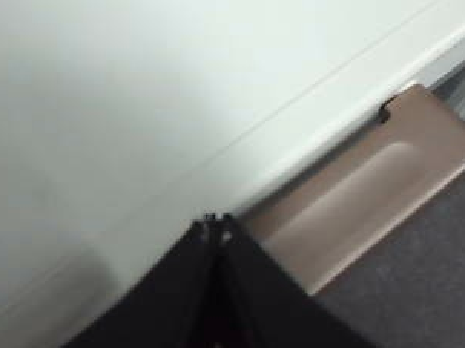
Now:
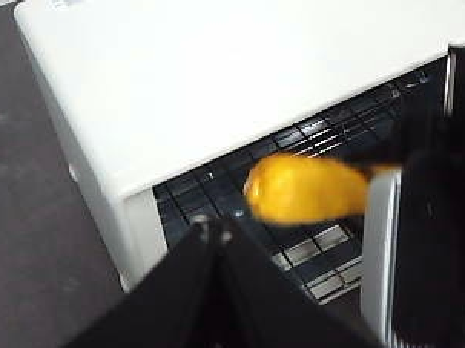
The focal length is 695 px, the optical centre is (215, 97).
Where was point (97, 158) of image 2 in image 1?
out of view
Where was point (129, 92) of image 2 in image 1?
out of view
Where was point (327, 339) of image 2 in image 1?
on the gripper
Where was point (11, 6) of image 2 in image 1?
out of view
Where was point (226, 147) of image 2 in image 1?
out of view
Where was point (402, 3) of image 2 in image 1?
out of view
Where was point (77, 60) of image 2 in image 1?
out of view
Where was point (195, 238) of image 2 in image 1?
on the gripper
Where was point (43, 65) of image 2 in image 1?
out of view
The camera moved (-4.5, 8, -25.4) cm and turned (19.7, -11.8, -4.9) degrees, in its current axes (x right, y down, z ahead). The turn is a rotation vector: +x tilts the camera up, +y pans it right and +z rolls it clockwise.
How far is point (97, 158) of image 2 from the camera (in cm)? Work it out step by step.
Match in image 1: out of view, so can't triangulate
Depth by eye ≈ 38.3 cm
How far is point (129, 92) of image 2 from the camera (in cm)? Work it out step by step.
Match in image 1: out of view, so can't triangulate
Depth by eye ≈ 41.4 cm
